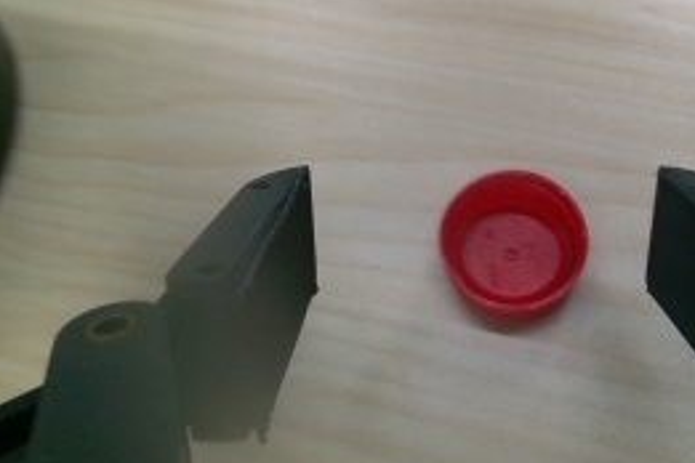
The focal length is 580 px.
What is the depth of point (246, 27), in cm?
18.6
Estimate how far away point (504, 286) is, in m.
0.133
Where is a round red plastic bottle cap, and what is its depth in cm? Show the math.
Pixel: (515, 243)
Edge pixels: (449, 211), (580, 276)
Apparent size = sqrt((580 - 449)^2 + (276 - 211)^2) = 146 px
True size: about 3.3 cm
Depth = focal length * true size / apparent size = 580 * 3.3 / 146 = 13.1 cm
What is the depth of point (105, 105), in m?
0.175
